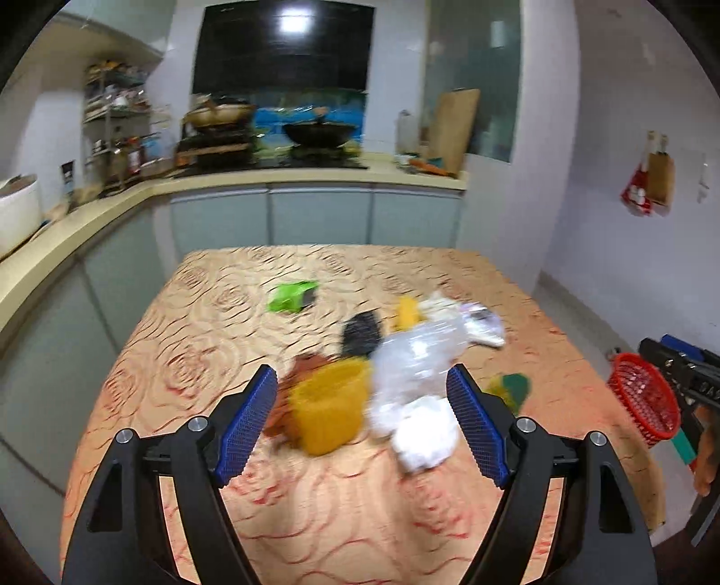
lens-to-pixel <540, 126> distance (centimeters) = 64
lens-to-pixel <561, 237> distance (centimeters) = 183
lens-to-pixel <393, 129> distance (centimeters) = 131
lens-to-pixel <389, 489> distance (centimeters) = 18
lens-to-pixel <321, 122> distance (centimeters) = 83
